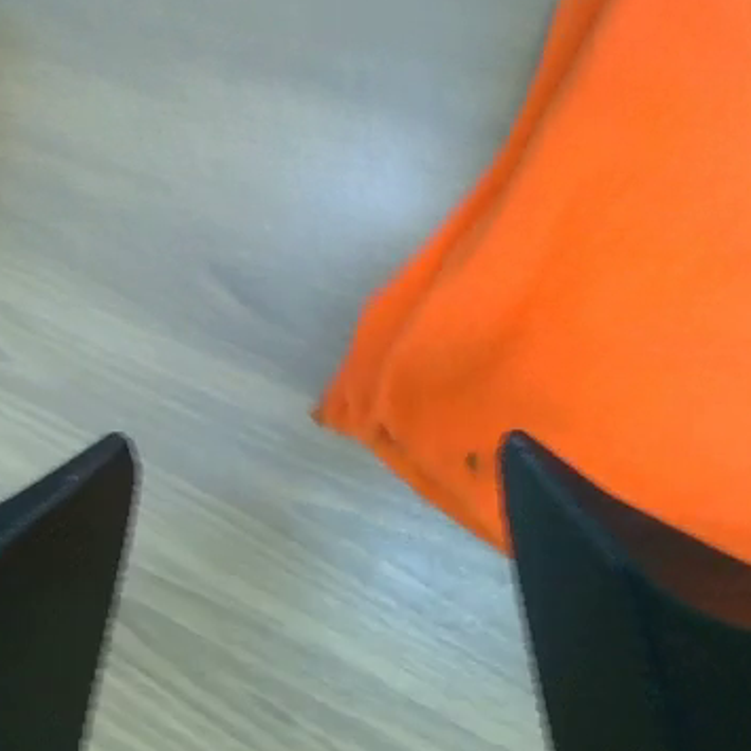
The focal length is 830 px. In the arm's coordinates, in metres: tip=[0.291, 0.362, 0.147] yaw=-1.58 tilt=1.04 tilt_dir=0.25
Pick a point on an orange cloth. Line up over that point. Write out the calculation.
Orange cloth: pixel (724, 273)
Spot straight below the gripper: (475, 446)
Offset right in the picture ≈ 0.072 m
Offset up in the picture ≈ 0.047 m
Picture right, in the arm's axes = (cos(yaw), sin(yaw)) = (cos(-1.58), sin(-1.58)) = (-0.009, -1.000)
Picture up, in the arm's axes = (-sin(yaw), cos(yaw)) = (1.000, -0.009)
Move = offset right × picture right + offset up × picture up = 0.072 × (-0.009, -1.000) + 0.047 × (1.000, -0.009) = (0.046, -0.072) m
New position = tip + move = (0.291, 0.362) + (0.046, -0.072) = (0.337, 0.290) m
Length of the move = √(0.046² + (-0.072)²) = 0.085 m
Already lined up (within 0.02 m)? 0.085 ≥ 0.02, so no
